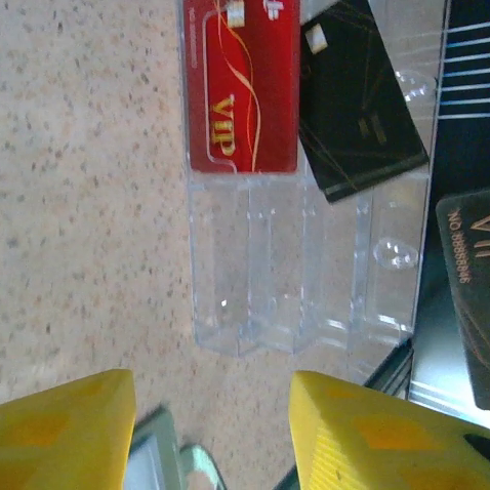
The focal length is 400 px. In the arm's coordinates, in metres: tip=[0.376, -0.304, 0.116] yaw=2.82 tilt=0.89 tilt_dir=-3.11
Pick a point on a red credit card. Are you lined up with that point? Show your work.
Red credit card: pixel (242, 85)
Going straight down, the gripper lands at: (15, 292)
Gap right in the image ≈ 0.104 m
Gap up in the image ≈ 0.089 m
Image right, in the arm's axes = (cos(yaw), sin(yaw)) = (cos(2.82), sin(2.82)) = (-0.949, 0.316)
Image up, in the arm's axes = (-sin(yaw), cos(yaw)) = (-0.316, -0.949)
Move = gap right · image right + gap up · image up = 0.104 · (-0.949, 0.316) + 0.089 · (-0.316, -0.949) = (-0.127, -0.052) m
Target = tip + move = (0.376, -0.304) + (-0.127, -0.052) = (0.249, -0.356) m
Distance to move = √((-0.127)² + (-0.052)²) = 0.137 m
Lined up (within 0.02 m)? 0.137 ≥ 0.02, so no
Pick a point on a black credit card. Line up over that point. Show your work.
Black credit card: pixel (361, 95)
Going straight down, the gripper lands at: (15, 292)
Gap right in the image ≈ 0.142 m
Gap up in the image ≈ 0.085 m
Image right, in the arm's axes = (cos(yaw), sin(yaw)) = (cos(2.82), sin(2.82)) = (-0.949, 0.316)
Image up, in the arm's axes = (-sin(yaw), cos(yaw)) = (-0.316, -0.949)
Move = gap right · image right + gap up · image up = 0.142 · (-0.949, 0.316) + 0.085 · (-0.316, -0.949) = (-0.162, -0.036) m
Target = tip + move = (0.376, -0.304) + (-0.162, -0.036) = (0.214, -0.340) m
Distance to move = √((-0.162)² + (-0.036)²) = 0.166 m
Lined up already (within 0.02 m)? 0.166 ≥ 0.02, so no
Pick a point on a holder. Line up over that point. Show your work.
Holder: pixel (147, 460)
Going straight down, the gripper lands at: (15, 292)
Gap right in the image ≈ 0.058 m
Gap up in the image ≈ -0.110 m
Image right, in the arm's axes = (cos(yaw), sin(yaw)) = (cos(2.82), sin(2.82)) = (-0.949, 0.316)
Image up, in the arm's axes = (-sin(yaw), cos(yaw)) = (-0.316, -0.949)
Move = gap right · image right + gap up · image up = 0.058 · (-0.949, 0.316) + (-0.110) · (-0.316, -0.949) = (-0.020, 0.123) m
Target = tip + move = (0.376, -0.304) + (-0.020, 0.123) = (0.356, -0.181) m
Distance to move = √((-0.020)² + 0.123²) = 0.125 m
Lined up already (within 0.02 m)? 0.125 ≥ 0.02, so no
